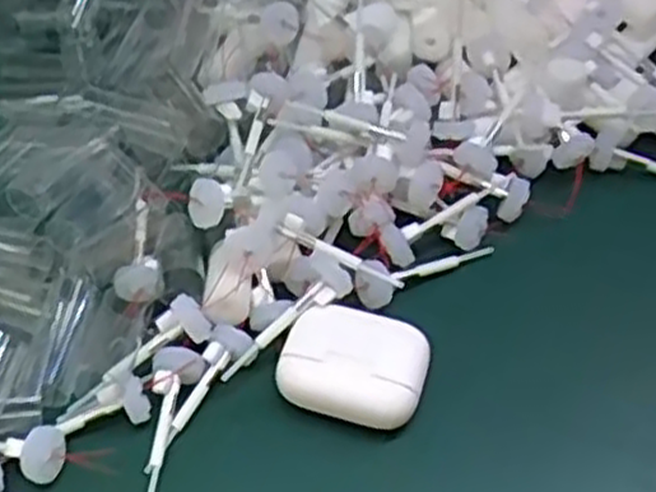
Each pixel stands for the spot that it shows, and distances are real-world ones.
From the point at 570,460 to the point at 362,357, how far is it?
95 millimetres

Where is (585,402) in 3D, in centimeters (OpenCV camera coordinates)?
(11.0, 6.7, 38.7)

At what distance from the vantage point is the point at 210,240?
0.398 m

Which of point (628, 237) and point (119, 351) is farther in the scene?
point (628, 237)

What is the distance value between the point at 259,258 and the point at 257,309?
2.2cm

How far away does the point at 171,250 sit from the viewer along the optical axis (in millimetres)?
396

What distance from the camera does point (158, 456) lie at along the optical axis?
34.7cm

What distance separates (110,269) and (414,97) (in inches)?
6.43

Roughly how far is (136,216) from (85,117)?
54 mm

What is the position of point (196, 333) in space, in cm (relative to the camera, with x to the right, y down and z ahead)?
(-5.3, 3.5, 35.7)

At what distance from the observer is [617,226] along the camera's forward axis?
0.433m

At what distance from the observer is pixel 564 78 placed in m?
0.445

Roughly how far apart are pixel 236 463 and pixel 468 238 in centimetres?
14.9

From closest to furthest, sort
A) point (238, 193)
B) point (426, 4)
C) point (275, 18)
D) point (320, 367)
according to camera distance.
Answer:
point (320, 367)
point (238, 193)
point (275, 18)
point (426, 4)

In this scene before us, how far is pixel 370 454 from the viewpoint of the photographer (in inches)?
13.89

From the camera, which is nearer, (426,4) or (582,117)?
(582,117)

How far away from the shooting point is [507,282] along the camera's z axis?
1.350ft

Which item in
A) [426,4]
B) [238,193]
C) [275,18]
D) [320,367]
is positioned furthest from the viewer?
[426,4]

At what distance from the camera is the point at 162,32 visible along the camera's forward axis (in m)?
0.492

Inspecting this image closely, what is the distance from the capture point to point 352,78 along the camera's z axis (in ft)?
1.408

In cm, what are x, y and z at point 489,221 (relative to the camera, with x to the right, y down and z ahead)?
(7.5, -1.2, 42.0)

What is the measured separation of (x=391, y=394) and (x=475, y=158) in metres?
0.131
